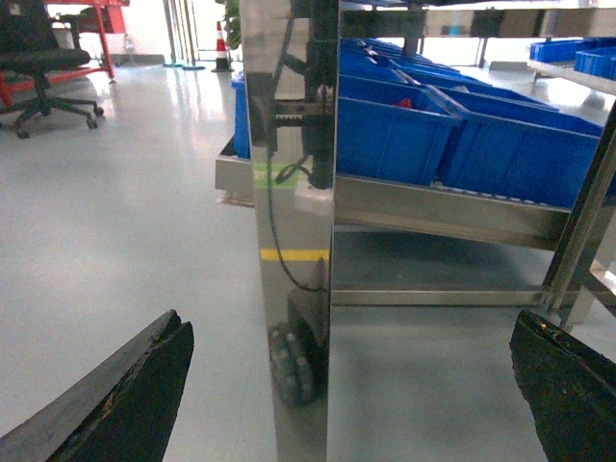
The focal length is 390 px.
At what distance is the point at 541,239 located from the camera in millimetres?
896

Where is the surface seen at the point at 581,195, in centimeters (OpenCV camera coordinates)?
(55.3, -9.1, 79.8)

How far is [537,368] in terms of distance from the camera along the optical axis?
9.0cm

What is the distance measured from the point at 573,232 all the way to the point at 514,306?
0.25 metres

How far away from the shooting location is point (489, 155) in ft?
2.79

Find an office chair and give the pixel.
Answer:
(43, 82)

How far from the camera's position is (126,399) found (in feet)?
0.23

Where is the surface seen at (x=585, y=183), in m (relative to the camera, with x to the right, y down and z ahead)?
(0.553, -0.115, 0.787)

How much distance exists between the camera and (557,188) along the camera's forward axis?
89.4 centimetres

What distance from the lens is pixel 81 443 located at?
60 mm

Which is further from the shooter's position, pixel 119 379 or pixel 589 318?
pixel 589 318

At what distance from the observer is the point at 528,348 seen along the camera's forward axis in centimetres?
9.2

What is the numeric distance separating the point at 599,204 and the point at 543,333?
84.7 centimetres

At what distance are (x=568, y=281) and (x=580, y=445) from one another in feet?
3.04

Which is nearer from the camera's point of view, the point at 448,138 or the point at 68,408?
the point at 68,408

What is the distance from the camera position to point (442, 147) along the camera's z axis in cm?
83.7

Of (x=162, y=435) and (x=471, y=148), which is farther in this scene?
(x=471, y=148)

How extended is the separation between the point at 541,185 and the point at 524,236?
0.409ft
